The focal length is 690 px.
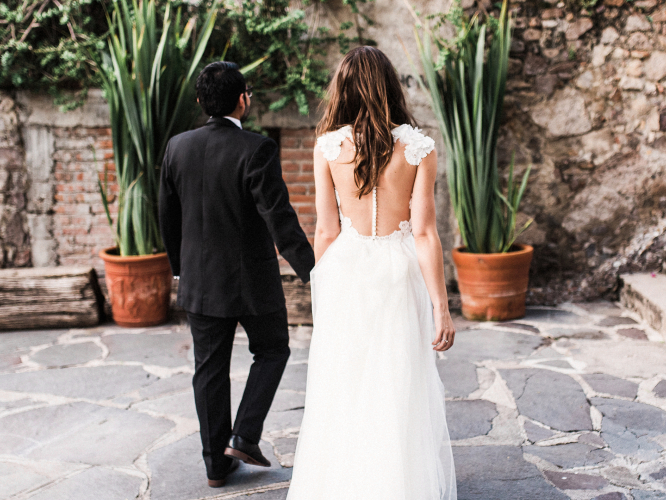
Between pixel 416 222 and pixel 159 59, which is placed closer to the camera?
pixel 416 222

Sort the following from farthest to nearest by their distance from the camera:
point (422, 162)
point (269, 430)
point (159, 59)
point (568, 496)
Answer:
point (159, 59) > point (269, 430) > point (568, 496) > point (422, 162)

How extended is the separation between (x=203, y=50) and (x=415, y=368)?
144 inches

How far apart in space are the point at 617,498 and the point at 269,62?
4.03 metres

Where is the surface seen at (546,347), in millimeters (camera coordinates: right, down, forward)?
(1391, 639, 4414)

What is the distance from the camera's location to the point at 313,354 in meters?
2.23

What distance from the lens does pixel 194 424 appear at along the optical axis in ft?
11.2

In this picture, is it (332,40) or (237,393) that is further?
(332,40)

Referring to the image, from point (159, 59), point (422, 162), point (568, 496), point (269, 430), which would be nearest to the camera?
point (422, 162)

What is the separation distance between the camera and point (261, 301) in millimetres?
2676

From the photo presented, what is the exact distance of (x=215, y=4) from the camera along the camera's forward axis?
5.18 meters

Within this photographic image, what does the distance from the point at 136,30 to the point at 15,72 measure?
107 centimetres

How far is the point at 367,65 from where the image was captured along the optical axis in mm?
2133

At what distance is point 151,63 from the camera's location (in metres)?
5.05

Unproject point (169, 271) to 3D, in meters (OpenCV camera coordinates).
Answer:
(-1.21, 0.16, 5.19)

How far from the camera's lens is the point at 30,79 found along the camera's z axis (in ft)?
18.1

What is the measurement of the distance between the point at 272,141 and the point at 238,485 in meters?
1.38

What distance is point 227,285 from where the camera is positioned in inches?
104

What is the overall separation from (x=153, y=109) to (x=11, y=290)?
5.43ft

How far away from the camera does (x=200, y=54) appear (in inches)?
200

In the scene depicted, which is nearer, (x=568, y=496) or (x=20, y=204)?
(x=568, y=496)

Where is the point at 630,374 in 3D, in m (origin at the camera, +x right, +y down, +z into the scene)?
(1.72, 0.72, 3.88)

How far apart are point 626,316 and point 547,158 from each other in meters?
1.42
